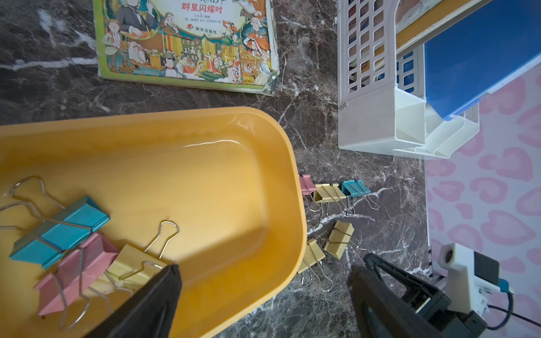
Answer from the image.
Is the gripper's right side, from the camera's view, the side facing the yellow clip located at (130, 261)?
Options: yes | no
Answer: no
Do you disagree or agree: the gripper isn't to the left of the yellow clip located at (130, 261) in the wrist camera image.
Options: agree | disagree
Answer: agree
